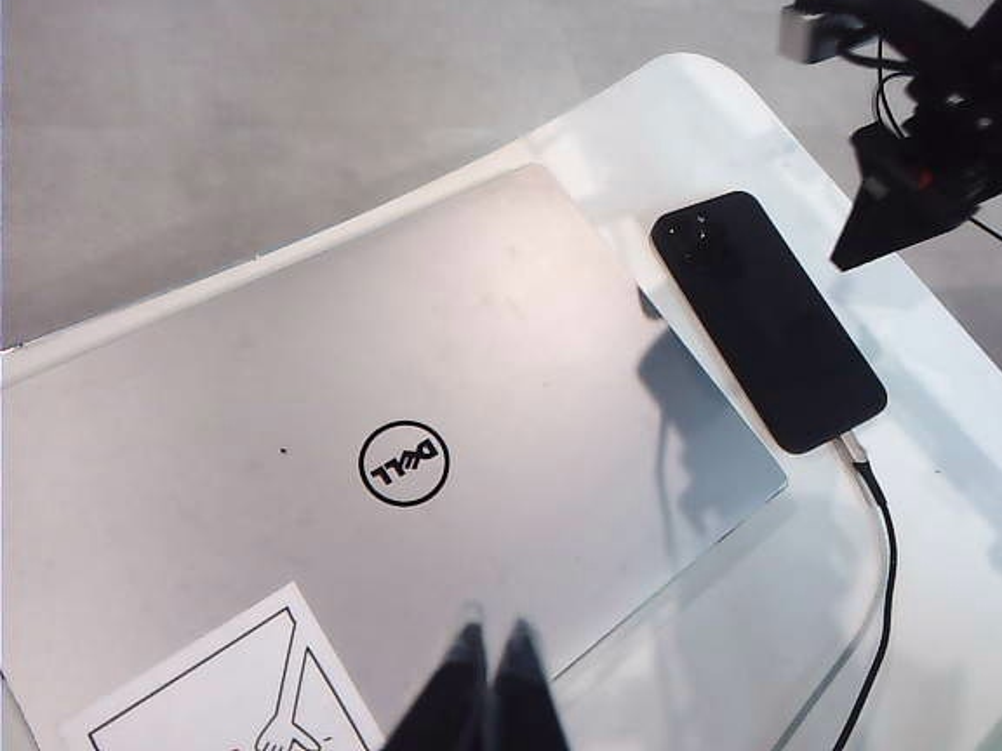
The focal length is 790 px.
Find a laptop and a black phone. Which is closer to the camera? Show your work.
Laptop: pixel (446, 412), depth ≈ 37.4 cm
Black phone: pixel (802, 369), depth ≈ 45.6 cm
Comparison: 37.4 < 45.6
Answer: laptop
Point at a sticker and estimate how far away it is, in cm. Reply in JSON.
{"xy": [261, 685], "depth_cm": 30.4}
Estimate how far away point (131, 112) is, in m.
1.198
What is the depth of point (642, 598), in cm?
36.2
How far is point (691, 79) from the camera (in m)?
0.554
